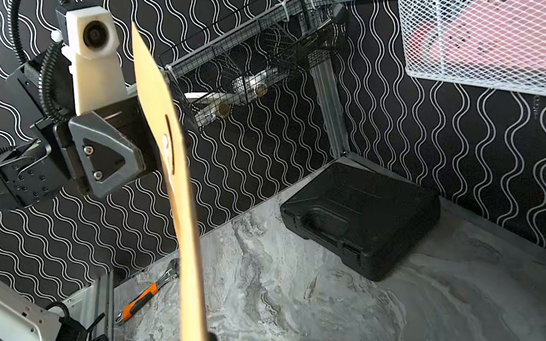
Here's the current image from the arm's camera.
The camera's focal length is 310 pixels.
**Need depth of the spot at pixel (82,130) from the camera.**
24.6 centimeters

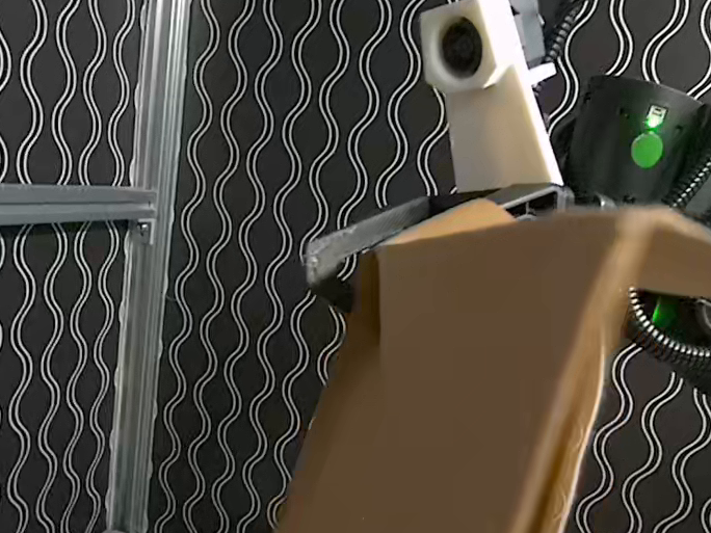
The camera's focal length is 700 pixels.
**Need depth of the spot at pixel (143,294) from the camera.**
91.4 centimeters

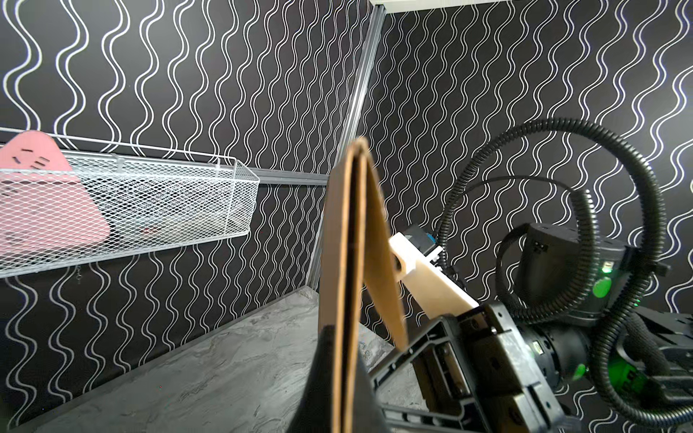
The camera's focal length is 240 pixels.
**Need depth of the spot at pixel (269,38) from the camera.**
54.7 centimeters

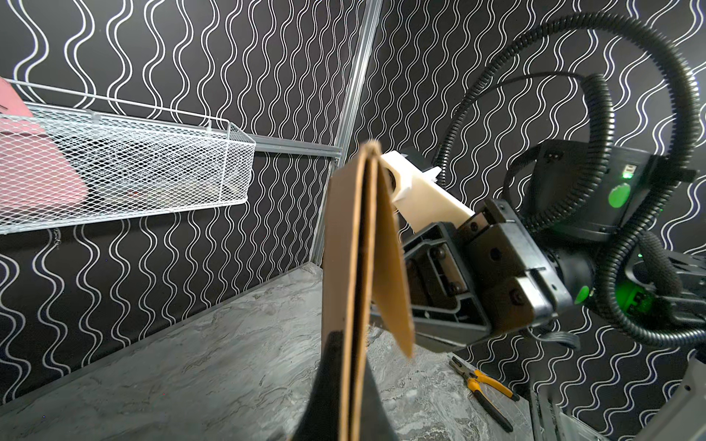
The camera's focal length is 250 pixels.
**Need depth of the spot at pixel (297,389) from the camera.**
48.3 centimeters

